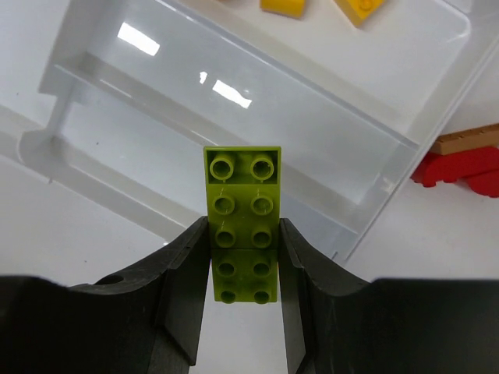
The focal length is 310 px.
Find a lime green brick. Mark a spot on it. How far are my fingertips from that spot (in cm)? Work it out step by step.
Where the fingertips would meet: at (244, 224), depth ≈ 14.9 cm
Lime green brick: at (242, 199), depth ≈ 12.9 cm
Ahead = object depth - fingertip depth = 12.9 - 14.9 = -2.0 cm
Right of the fingertips ≈ 0.0 cm
Down from the fingertips ≈ -1.3 cm
Straight-line distance = sqrt(ahead^2 + right^2 + down^2) = sqrt((-2.0)^2 + 0.0^2 + (-1.3)^2) = 2.4 cm
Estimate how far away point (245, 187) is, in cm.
12.6
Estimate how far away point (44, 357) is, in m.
0.038
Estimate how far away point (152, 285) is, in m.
0.069
